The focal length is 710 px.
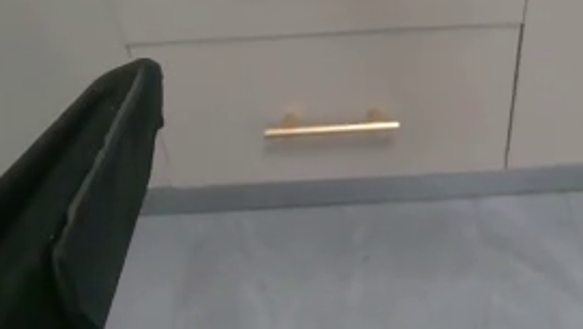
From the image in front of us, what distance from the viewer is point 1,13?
2.269ft

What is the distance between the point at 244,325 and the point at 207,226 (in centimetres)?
15.8

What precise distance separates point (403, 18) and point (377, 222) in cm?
32.4

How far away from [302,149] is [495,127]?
0.22 m

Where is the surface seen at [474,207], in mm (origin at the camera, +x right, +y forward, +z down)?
(239, 892, 56)

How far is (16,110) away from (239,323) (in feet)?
1.13

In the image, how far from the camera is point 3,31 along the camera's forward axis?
27.81 inches

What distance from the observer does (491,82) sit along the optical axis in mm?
702

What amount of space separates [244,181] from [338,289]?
17.1 centimetres

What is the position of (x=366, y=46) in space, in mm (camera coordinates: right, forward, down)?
(76, 683, -118)

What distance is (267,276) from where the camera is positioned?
872 mm

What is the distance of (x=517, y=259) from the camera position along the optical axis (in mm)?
833

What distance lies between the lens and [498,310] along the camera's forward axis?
0.80 metres

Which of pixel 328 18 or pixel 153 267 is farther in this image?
pixel 153 267

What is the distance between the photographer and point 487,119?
739mm

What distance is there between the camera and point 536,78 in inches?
27.46

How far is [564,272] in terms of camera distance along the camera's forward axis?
81.3 centimetres

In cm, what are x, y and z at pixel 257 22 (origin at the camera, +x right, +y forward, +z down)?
(-3.2, 67.3, -13.8)

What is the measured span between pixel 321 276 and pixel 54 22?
0.42 metres

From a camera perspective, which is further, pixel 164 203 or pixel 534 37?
pixel 164 203
